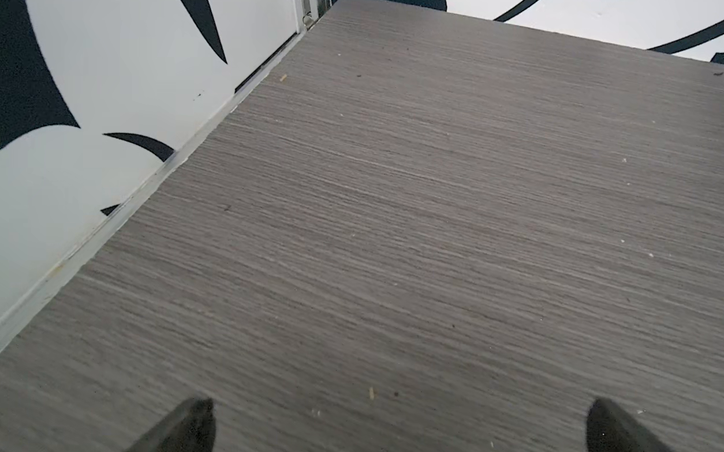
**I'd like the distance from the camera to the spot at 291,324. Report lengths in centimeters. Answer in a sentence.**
The spot at 291,324 appears at a camera distance of 19.1 centimeters.

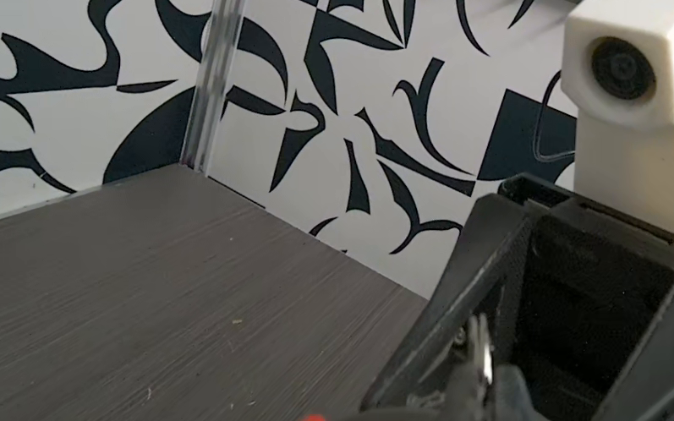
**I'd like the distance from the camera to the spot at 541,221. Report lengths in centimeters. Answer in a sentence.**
The spot at 541,221 appears at a camera distance of 18.5 centimeters.

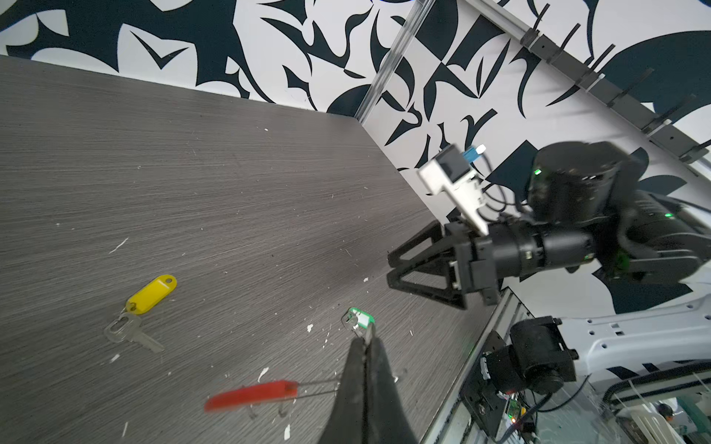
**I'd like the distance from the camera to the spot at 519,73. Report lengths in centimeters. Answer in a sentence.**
The spot at 519,73 appears at a camera distance of 62.3 centimeters.

